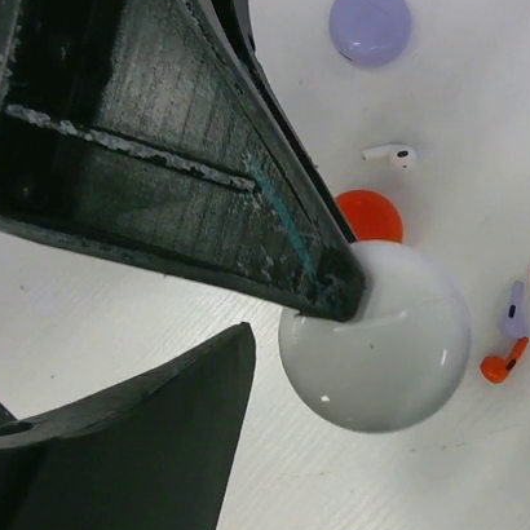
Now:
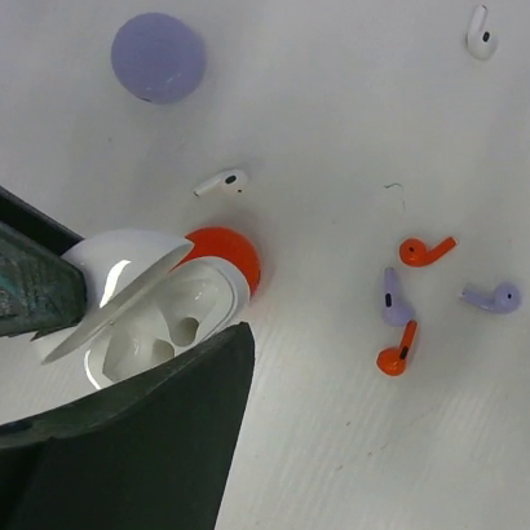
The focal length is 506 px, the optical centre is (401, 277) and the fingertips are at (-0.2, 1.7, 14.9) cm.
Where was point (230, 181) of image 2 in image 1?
[402, 155]
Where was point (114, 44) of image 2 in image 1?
out of view
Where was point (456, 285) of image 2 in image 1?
out of view
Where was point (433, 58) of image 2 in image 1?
out of view
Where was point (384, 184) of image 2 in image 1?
out of view
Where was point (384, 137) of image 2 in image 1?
out of view
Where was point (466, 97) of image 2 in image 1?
out of view
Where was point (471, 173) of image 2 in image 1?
out of view
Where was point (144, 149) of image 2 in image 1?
[328, 101]
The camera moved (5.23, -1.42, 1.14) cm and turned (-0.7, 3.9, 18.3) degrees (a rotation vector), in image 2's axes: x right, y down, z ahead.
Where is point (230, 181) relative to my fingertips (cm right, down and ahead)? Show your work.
Same point in image 1: (402, 155)
Lens distortion: small
With the camera's turn undone = (402, 155) rotated by (0.7, -3.9, -18.3) degrees = (328, 159)
Shift in x = 328 - 230 = 98 px
Pixels from centre = 328 - 401 = -73 px
Depth = (focal length × move right - pixels from centre × move ahead) / shift = (506 × 5.23 - (-73) × 1.14) / 98 = (2646.38 - (-83.22)) / 98 = 2729.6 / 98 = 27.9 cm
Right of the camera = (x - centre x) × depth / focal length = (230 - 401) × 27.9 / 506 = -9.4 cm
Down from the camera = (y - centre y) × depth / focal length = (181 - 277) × 27.9 / 506 = -5.3 cm
From the fingertips = (right, down, depth) - fingertips = (-9.4, -5.3, 27.9) - (-0.2, 1.7, 14.9) = (-9.2, -7.0, 13.0) cm
If I closed now, would that point be between the fingertips? no
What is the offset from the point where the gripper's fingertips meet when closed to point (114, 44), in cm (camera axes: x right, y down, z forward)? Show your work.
Same point in image 1: out of view, so can't triangulate
Depth ≈ 27.6 cm
Right of the camera ≈ -15.9 cm
Down from the camera ≈ -12.9 cm
From the fingertips = (right, down, depth) - fingertips = (-15.9, -12.9, 27.6) - (-0.2, 1.7, 14.9) = (-15.7, -14.6, 12.7) cm
If I closed now, would that point be between the fingertips? no
